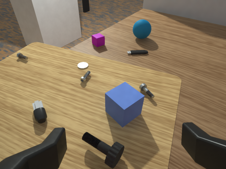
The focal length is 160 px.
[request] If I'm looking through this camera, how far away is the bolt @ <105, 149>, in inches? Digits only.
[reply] 6.5
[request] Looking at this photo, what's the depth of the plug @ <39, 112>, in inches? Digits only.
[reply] 8.0
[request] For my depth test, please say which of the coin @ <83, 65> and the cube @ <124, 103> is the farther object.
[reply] coin
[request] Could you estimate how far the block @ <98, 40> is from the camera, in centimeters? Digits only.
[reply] 34.7
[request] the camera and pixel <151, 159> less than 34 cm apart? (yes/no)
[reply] yes
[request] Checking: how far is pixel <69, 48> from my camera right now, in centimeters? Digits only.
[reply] 180.0
